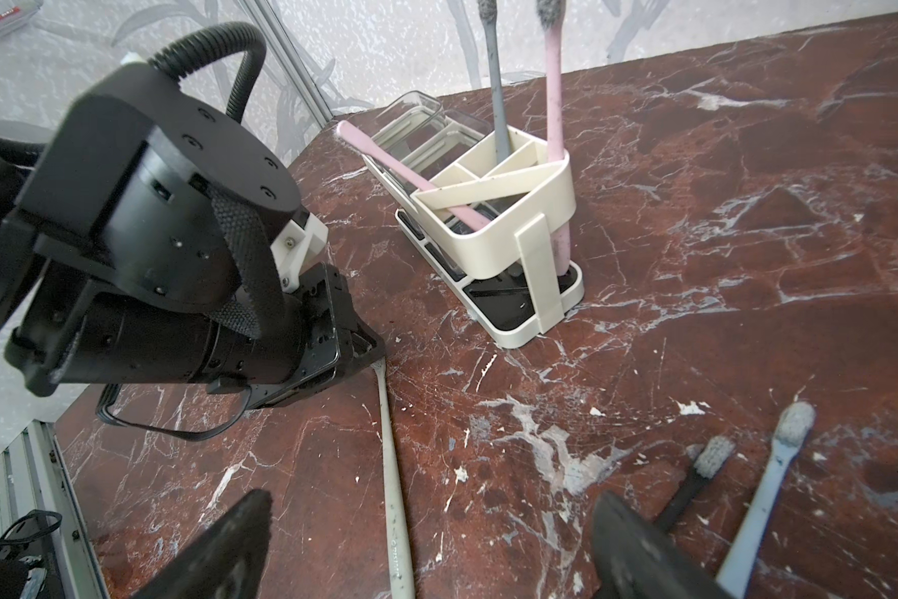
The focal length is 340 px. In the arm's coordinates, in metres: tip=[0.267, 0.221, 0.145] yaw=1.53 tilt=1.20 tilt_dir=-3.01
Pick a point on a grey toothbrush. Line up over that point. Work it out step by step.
Grey toothbrush: pixel (400, 551)
Going straight down, the gripper lands at: (528, 564)
Error right in the image ≈ -0.076 m
Error up in the image ≈ 0.008 m
Image right, in the arm's axes = (cos(yaw), sin(yaw)) = (cos(1.53), sin(1.53)) = (0.041, 0.999)
Image up, in the arm's axes = (-sin(yaw), cos(yaw)) = (-0.999, 0.041)
Move = error right × image right + error up × image up = -0.076 × (0.041, 0.999) + 0.008 × (-0.999, 0.041) = (-0.011, -0.076) m
New position = tip + move = (0.267, 0.221) + (-0.011, -0.076) = (0.256, 0.145) m
Length of the move = √((-0.011)² + (-0.076)²) = 0.077 m
Already lined up (within 0.02 m)? 0.077 ≥ 0.02, so no
